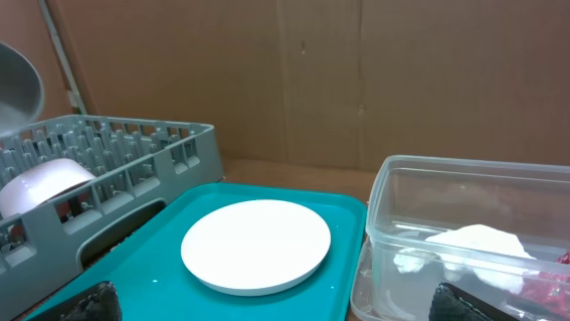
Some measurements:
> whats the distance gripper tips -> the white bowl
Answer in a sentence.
The gap is 407 millimetres.
